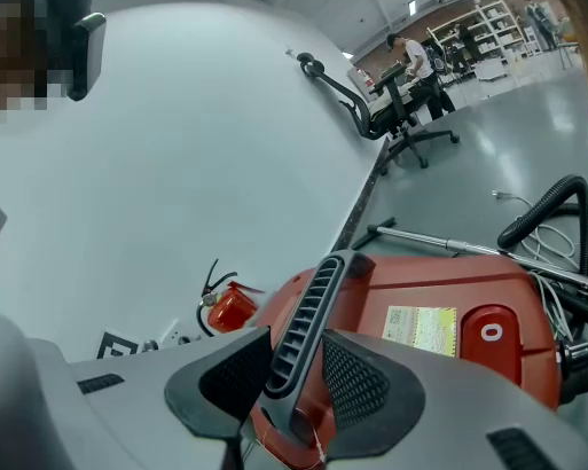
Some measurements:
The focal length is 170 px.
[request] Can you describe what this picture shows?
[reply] A tilted view from a gripper in a large indoor workspace shows its dark fingertips near a red machine with a hose, with a white wall on the left and a person and an office chair in the background.
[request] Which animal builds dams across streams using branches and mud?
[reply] The beaver
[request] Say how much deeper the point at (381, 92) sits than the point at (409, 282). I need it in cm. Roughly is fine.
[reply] Around 104 cm.
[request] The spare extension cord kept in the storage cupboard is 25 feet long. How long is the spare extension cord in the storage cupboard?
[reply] The spare extension cord is 25 feet long.
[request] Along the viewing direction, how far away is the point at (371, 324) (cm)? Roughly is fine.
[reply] Around 11 cm.
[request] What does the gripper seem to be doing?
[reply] Reaching for the machine's grey handle
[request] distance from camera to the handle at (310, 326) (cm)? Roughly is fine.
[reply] Around 10 cm.
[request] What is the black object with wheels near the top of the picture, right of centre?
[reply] It is an office chair.
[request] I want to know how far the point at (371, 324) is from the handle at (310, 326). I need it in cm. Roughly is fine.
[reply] Around 5 cm.
